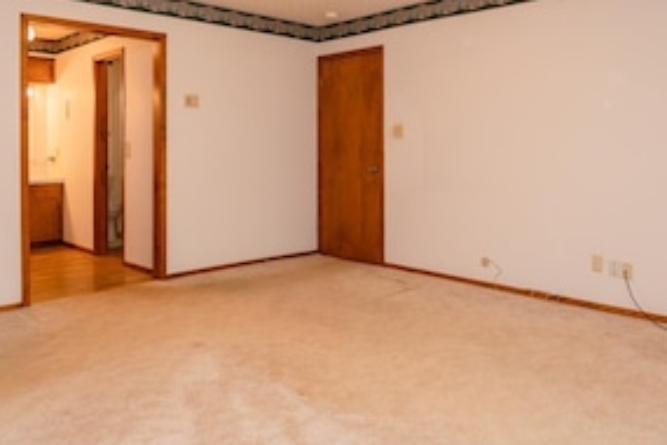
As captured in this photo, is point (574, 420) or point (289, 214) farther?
point (289, 214)

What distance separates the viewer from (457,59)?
514cm

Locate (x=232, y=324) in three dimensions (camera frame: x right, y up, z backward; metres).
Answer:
(-0.68, -0.66, -4.18)

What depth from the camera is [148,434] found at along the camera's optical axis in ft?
8.78

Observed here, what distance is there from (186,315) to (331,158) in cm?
265

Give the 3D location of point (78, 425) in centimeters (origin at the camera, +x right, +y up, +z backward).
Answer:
(-111, -86, -276)

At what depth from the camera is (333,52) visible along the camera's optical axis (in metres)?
6.23

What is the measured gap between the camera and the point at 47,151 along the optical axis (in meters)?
7.63

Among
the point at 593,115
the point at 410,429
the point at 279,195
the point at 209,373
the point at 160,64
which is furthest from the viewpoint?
the point at 279,195

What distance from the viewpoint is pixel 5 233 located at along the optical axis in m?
4.52

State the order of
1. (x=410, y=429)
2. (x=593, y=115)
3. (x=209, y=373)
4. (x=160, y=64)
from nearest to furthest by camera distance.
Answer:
(x=410, y=429) → (x=209, y=373) → (x=593, y=115) → (x=160, y=64)

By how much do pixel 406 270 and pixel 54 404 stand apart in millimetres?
3492

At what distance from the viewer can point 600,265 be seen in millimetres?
4444

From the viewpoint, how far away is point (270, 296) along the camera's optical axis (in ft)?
16.1

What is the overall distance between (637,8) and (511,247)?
2065 millimetres

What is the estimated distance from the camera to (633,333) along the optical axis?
12.9 ft

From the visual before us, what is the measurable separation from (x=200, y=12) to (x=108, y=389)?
3.56 metres

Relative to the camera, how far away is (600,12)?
4184 millimetres

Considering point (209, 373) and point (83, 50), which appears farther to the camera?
point (83, 50)

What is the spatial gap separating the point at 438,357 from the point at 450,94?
8.47ft

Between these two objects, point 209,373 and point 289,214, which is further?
point 289,214

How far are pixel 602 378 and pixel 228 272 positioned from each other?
3507 mm

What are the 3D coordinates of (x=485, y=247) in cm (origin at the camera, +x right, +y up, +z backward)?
(130, -18, -517)
